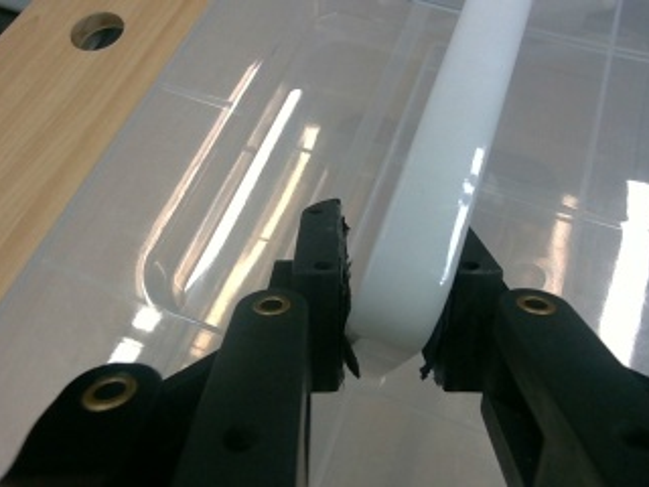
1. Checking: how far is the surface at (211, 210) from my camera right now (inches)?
12.9 inches
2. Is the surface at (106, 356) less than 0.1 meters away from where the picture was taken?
no
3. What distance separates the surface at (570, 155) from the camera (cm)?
32.4 centimeters
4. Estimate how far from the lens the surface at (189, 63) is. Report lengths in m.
0.389 meters
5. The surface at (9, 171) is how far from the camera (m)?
0.356 meters
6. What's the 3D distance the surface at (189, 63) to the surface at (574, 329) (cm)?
39.6 centimeters
